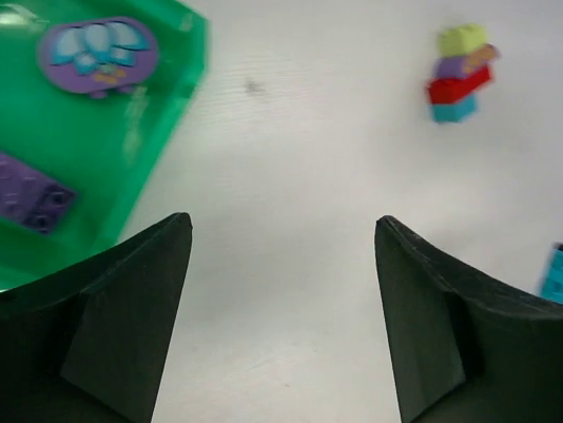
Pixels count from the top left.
1. Within the frame, could more equal-width items be lined up side by side to the left of the red lego at (445, 91) than to its right? Answer in JSON.
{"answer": "yes"}
2. Compared with the left side of the image, does the right side show less or more of the red lego at (445, 91)? Answer in JSON.
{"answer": "more"}
